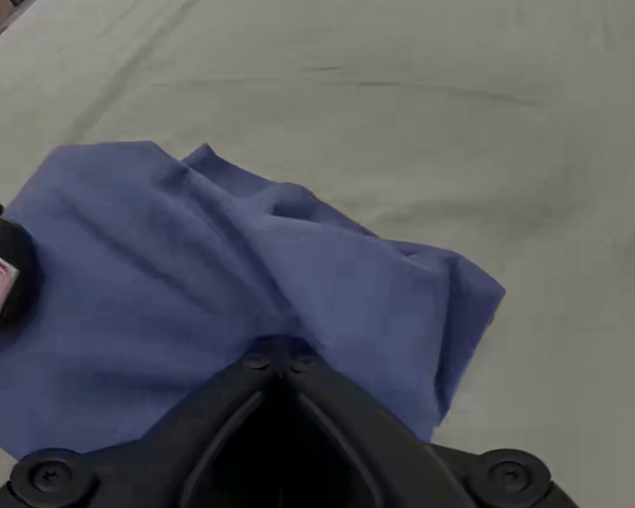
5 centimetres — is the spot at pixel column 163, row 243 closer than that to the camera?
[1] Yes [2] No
2
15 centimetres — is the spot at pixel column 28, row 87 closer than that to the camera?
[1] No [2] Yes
1
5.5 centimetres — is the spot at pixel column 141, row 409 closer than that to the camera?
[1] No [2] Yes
1
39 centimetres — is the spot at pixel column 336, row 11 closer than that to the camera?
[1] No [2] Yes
2
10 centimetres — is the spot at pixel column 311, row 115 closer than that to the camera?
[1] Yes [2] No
2
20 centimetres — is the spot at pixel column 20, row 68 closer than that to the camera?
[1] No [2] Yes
1
